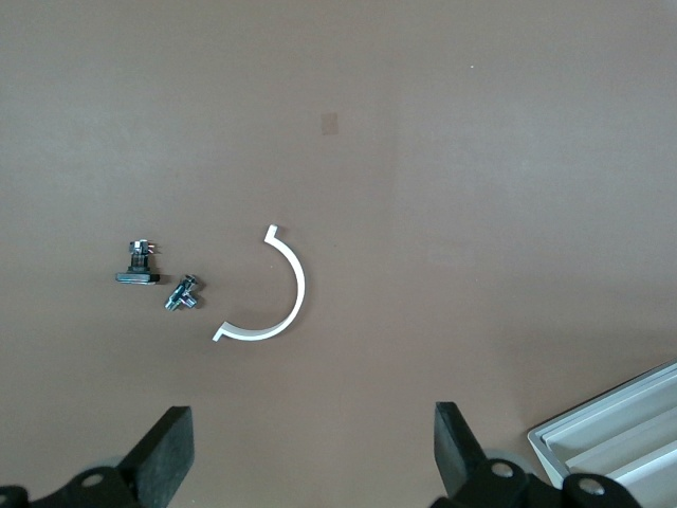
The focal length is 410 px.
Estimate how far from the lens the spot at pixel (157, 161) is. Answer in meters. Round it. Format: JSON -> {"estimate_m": 0.60}
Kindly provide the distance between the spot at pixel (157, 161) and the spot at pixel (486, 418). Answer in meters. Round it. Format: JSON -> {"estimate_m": 0.64}
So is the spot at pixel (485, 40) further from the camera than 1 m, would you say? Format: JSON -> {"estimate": false}
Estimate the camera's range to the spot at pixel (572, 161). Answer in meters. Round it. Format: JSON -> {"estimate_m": 0.59}
